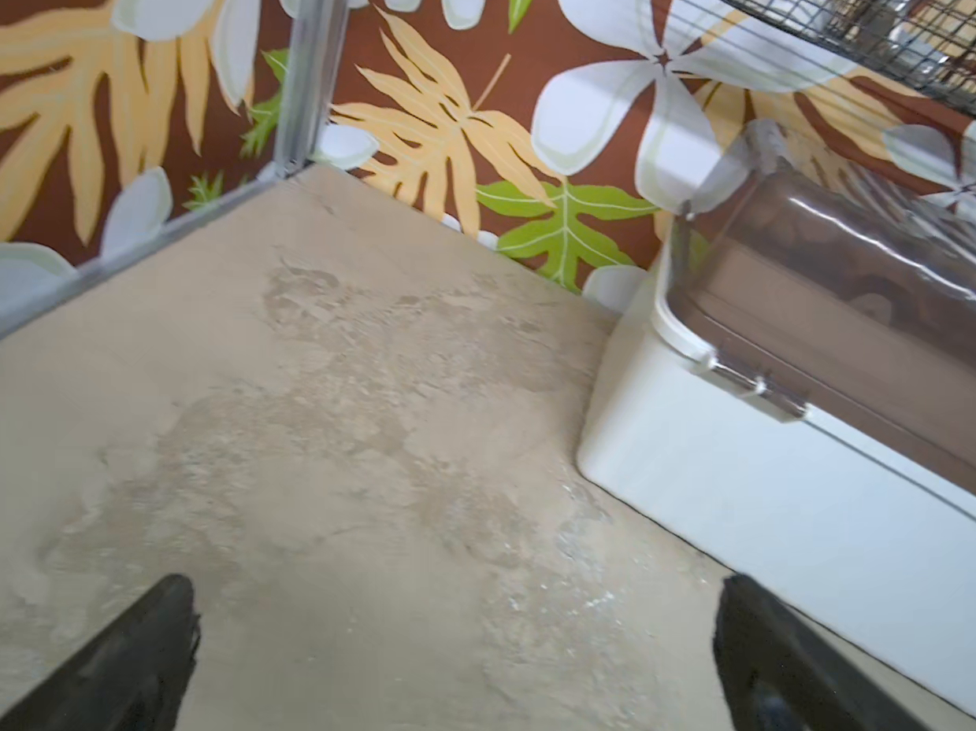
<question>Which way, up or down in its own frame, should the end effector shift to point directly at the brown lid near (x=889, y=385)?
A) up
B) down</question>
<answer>B</answer>
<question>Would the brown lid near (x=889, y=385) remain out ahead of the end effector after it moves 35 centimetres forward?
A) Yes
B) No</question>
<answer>B</answer>
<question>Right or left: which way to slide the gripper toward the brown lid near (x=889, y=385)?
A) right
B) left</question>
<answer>A</answer>
